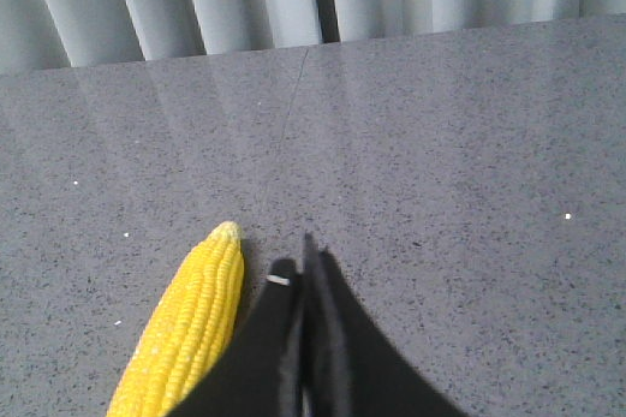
1. Is the gripper going to be short of the corn at (x=188, y=331) even after moving 250 mm in the direction it points? Write 1 for yes and 0 for no.
0
2. In which direction and by how much should the end effector translate sideways to align with the corn at (x=188, y=331) in millimetres?
left: 64 mm
